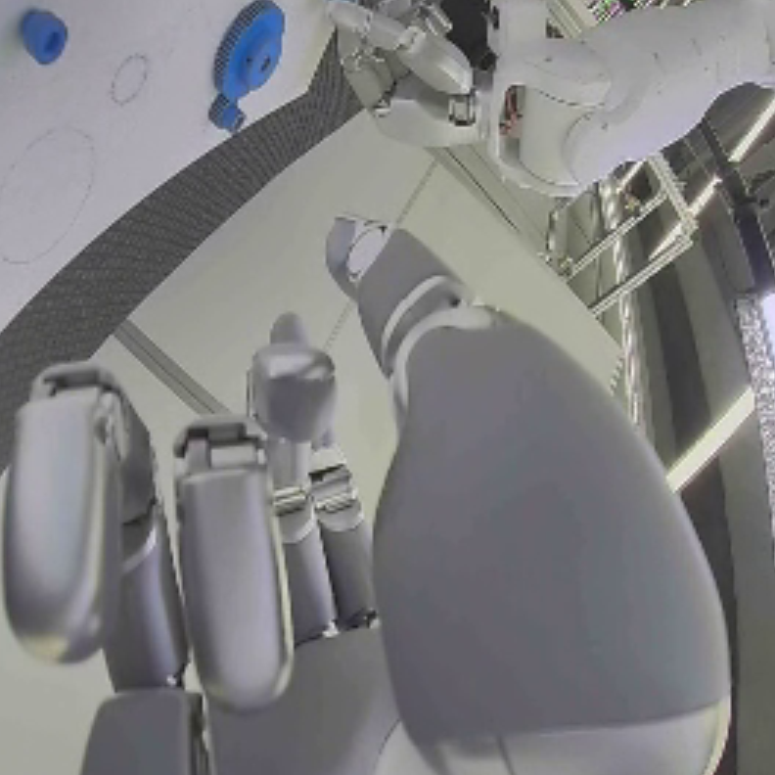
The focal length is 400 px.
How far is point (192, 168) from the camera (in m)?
0.286
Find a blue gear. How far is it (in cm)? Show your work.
Location: (248, 51)
Endpoints: (228, 95), (274, 3)
Apparent size = sqrt((274 - 228)^2 + (95 - 3)^2) = 103 px
Actual size: about 6.0 cm
Depth = focal length * actual size / apparent size = 400 * 6.0 / 103 = 23.3 cm
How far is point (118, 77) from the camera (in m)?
0.144
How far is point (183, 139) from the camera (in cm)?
24.1
